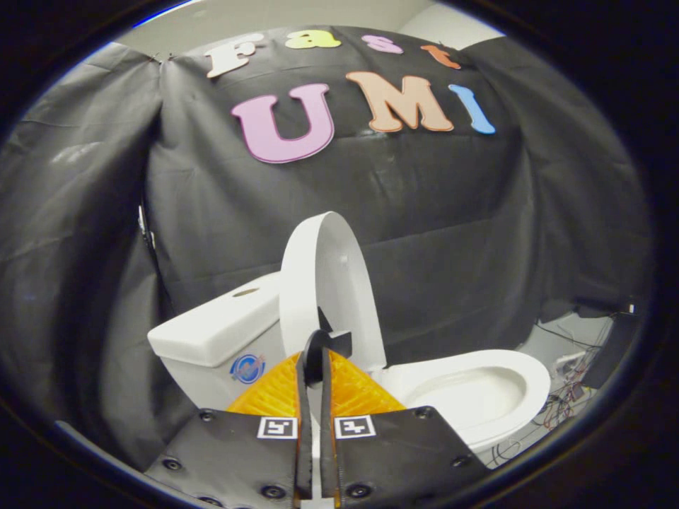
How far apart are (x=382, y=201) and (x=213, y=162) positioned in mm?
526

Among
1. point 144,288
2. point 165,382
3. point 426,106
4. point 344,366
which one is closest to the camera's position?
point 344,366

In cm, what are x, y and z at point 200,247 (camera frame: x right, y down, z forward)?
(-39.8, -2.9, 58.4)

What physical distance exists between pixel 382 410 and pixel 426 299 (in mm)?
710

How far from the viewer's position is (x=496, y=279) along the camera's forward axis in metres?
0.767

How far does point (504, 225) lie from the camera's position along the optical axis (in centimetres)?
77.7

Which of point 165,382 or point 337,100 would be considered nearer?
point 165,382

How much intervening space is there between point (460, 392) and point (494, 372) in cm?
9.0

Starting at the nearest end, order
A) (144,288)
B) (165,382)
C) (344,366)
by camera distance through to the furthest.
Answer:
(344,366) → (165,382) → (144,288)

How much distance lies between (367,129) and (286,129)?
25.3 centimetres

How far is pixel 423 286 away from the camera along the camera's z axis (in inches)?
28.31

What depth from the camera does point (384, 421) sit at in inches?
2.38

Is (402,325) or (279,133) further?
(402,325)

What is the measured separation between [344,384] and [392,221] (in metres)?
0.637

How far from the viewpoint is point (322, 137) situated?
2.012 ft

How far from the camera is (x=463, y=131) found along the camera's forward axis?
0.699m

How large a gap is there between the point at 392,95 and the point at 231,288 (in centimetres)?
92.5

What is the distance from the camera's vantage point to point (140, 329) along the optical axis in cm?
41.4

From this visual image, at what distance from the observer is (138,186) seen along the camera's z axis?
0.499 m

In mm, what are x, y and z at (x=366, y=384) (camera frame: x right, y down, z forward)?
(15, 71, 94)

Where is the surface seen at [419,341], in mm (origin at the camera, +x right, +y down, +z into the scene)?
(290, 348, 732)

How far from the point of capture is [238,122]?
1.879ft

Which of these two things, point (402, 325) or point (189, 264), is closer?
point (189, 264)
